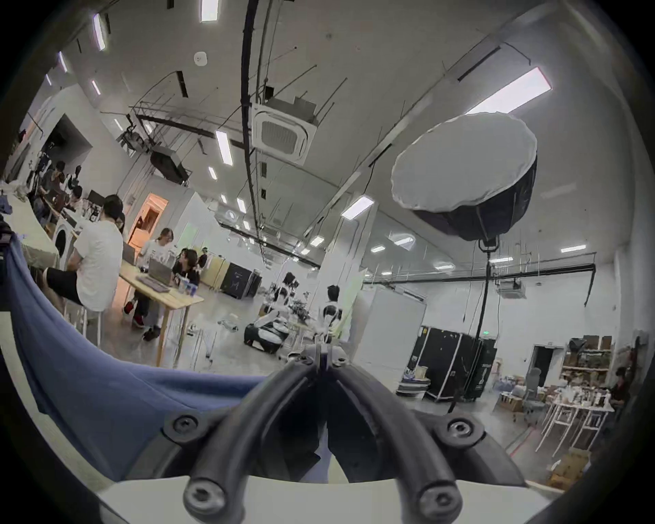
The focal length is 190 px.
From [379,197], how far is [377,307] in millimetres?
4413

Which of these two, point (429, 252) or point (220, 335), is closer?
point (220, 335)

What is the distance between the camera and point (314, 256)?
9.01m

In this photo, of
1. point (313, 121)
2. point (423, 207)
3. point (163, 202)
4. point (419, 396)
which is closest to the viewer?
point (423, 207)

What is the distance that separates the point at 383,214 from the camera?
6.81 metres

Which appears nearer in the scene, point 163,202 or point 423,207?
point 423,207

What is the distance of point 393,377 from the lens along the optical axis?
2718mm

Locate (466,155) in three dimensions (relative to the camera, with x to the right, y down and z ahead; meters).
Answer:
(0.630, -0.487, 0.645)

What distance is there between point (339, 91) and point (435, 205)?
407.6cm

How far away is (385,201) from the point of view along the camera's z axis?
6.19 m

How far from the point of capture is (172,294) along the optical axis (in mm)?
1422

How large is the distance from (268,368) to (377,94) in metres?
5.24

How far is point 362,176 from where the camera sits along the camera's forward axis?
17.968 ft

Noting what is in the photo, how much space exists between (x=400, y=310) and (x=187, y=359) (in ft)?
10.07

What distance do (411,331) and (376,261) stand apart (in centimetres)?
645.2

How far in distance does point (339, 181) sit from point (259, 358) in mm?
5494

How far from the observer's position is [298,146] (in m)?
2.64

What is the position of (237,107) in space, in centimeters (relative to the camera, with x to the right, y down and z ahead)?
(-241.5, -413.4, 375.0)

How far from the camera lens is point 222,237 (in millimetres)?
8014

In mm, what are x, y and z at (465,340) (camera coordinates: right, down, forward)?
(2702, 1537, 2989)

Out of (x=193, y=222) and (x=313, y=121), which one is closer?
(x=313, y=121)

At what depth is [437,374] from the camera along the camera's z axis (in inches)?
119.77

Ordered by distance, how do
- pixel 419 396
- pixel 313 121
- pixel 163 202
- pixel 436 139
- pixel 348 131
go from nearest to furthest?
pixel 436 139 → pixel 313 121 → pixel 419 396 → pixel 348 131 → pixel 163 202
